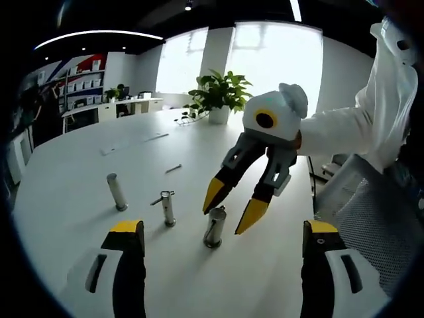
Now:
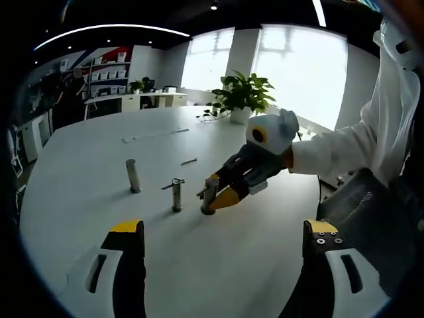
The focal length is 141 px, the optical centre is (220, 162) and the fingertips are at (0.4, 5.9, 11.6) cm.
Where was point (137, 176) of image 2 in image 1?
[120, 191]
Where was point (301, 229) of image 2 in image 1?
[301, 228]
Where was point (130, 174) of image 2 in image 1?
[113, 190]
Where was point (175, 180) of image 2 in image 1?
[164, 193]
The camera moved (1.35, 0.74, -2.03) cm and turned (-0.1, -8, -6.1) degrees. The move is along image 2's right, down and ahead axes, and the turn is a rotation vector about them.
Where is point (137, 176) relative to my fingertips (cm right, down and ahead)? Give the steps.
In image 1: (120, 191)
Lens distortion: too large to triangulate
Estimated depth: about 22.6 cm
Right of the camera: about -15.4 cm
Down from the camera: about 2.6 cm
Offset = (right, down, depth) - fingertips = (-15.4, 2.6, 22.6) - (0.4, 5.9, 11.6) = (-15.8, -3.3, 11.0) cm
Between the fingers? no
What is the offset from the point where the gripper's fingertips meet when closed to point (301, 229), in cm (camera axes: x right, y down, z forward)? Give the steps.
In image 1: (301, 228)
Lens distortion: too large to triangulate
Estimated depth: about 22.3 cm
Right of the camera: about 16.1 cm
Down from the camera: about 13.4 cm
Offset = (right, down, depth) - fingertips = (16.1, 13.4, 22.3) - (0.4, 5.9, 11.6) = (15.7, 7.5, 10.7) cm
Between the fingers? no
